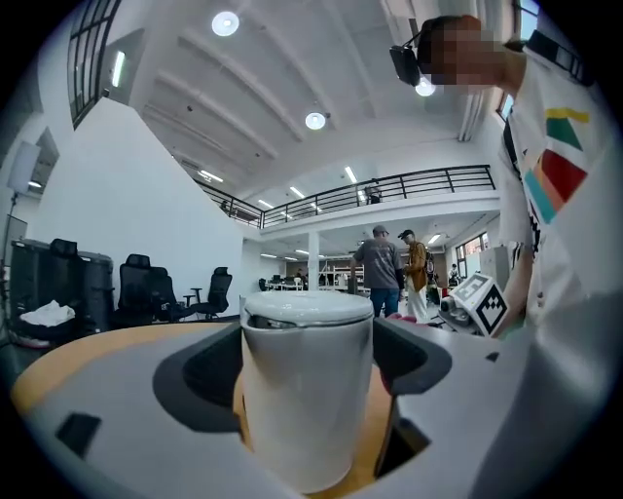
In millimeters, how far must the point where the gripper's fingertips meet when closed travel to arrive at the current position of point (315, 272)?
4549

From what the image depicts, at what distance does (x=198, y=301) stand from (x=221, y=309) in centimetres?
53.1

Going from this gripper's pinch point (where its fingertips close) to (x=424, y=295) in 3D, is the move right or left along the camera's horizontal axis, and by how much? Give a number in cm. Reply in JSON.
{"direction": "right", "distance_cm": 164.0}

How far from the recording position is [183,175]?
220.5 centimetres

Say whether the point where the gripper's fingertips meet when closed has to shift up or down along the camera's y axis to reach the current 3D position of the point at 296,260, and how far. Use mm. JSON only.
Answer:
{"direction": "down", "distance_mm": 574}

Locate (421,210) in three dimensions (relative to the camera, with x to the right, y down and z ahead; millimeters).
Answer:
(2723, -1005, 3103)

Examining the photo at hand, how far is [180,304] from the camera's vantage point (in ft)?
5.593

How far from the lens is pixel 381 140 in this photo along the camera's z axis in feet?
14.124

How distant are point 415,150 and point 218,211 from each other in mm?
6190

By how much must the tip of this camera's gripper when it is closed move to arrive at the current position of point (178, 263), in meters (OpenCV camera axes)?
(-2.389, 0.184, 2.007)

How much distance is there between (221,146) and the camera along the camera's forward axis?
5.086 m

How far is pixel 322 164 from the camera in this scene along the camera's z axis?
5516 mm

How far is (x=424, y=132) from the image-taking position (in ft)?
11.446

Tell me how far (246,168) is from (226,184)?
1.767m

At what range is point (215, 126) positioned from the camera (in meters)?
4.094

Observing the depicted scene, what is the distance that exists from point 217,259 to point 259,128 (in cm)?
535.7

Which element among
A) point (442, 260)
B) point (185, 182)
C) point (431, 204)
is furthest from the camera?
point (442, 260)

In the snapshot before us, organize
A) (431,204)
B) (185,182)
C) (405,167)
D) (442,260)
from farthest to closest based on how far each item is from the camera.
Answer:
(442,260)
(405,167)
(431,204)
(185,182)

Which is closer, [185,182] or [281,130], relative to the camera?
[185,182]

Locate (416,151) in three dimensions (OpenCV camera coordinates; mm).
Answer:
(3516, -3323, 3777)

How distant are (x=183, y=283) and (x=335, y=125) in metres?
6.669

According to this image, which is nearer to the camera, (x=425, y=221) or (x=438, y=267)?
(x=425, y=221)

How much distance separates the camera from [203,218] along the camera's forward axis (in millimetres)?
2656

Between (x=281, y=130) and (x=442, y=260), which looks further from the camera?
(x=442, y=260)

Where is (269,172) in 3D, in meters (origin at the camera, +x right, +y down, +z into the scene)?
(-2.094, -3.857, 6.696)

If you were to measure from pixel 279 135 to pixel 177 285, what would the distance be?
6.317 meters

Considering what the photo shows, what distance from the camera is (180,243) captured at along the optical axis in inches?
86.12
